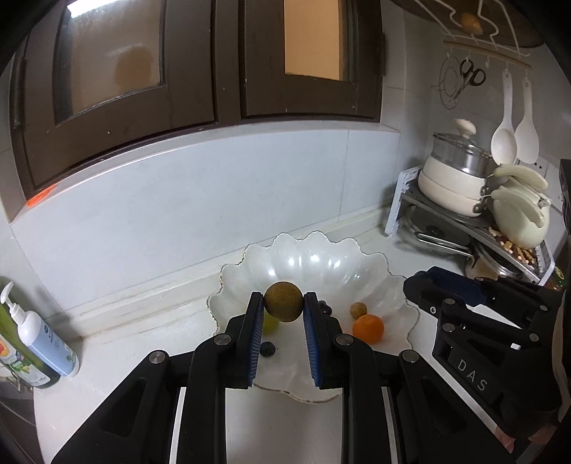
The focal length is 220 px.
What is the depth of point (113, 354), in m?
0.243
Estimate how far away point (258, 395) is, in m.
0.229
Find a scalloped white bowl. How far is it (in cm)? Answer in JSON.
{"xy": [343, 276], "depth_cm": 36.7}
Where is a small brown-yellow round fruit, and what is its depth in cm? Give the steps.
Position in the image: (282, 298)
Opposite edges: (283, 281), (283, 321)
Apparent span = 321 - 281 = 40 px
Actual span: about 2.2 cm
Distance = focal length * actual span / apparent span = 220 * 2.2 / 40 = 12.1 cm
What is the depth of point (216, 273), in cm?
35.4
